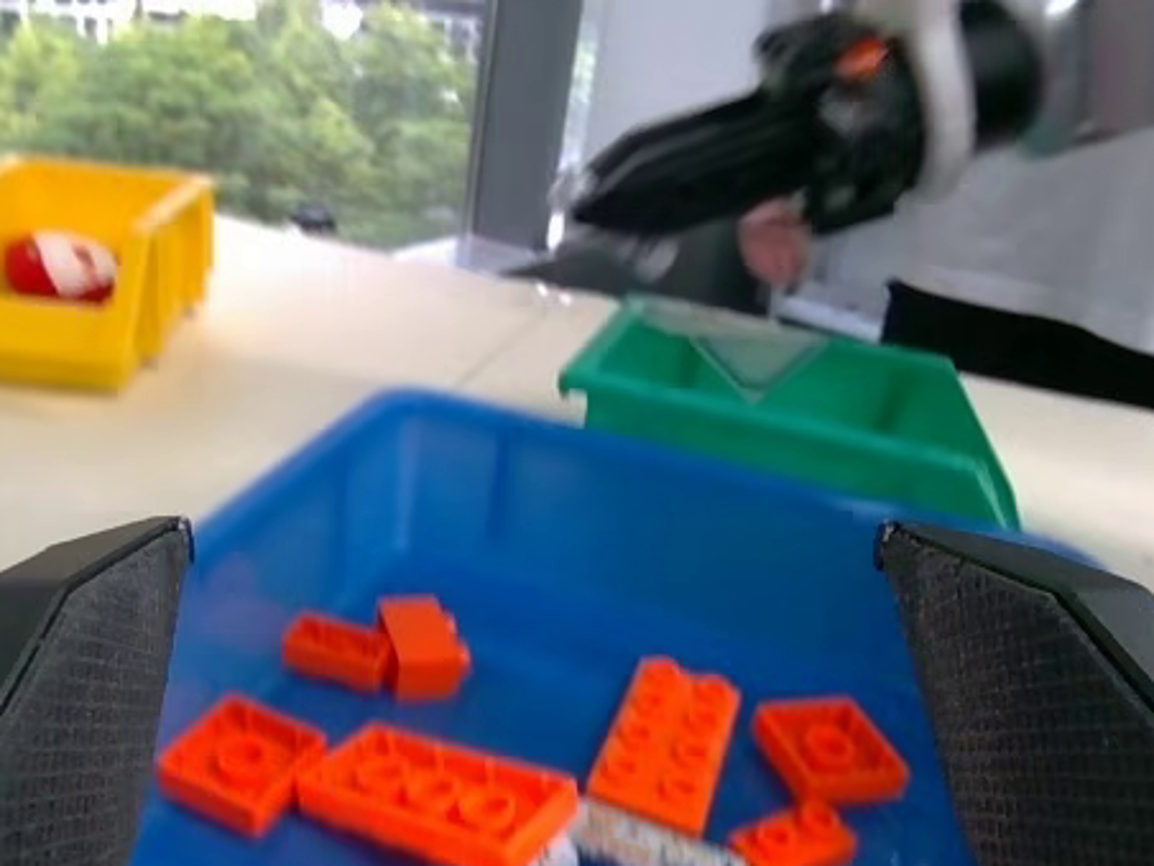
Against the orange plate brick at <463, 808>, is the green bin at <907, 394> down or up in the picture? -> up
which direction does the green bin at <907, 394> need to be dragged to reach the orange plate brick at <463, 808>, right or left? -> left
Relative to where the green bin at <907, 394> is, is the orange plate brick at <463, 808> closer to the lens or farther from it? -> closer
